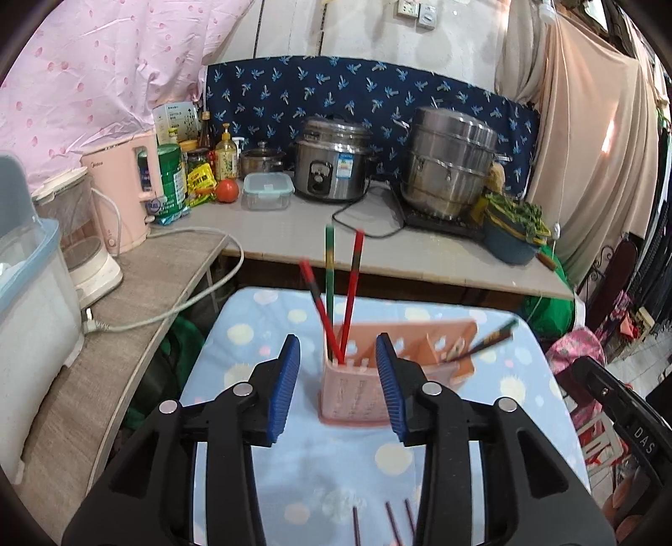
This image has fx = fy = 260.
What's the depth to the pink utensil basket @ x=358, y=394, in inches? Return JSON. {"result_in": 9.7}
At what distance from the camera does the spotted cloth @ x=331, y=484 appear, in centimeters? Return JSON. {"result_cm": 23.1}
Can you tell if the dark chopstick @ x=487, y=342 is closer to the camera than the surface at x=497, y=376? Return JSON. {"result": true}
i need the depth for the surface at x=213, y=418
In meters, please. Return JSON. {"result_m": 0.061}
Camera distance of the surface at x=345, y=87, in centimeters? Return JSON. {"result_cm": 78.7}
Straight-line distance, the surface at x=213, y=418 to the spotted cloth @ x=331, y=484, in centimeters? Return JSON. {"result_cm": 27.2}
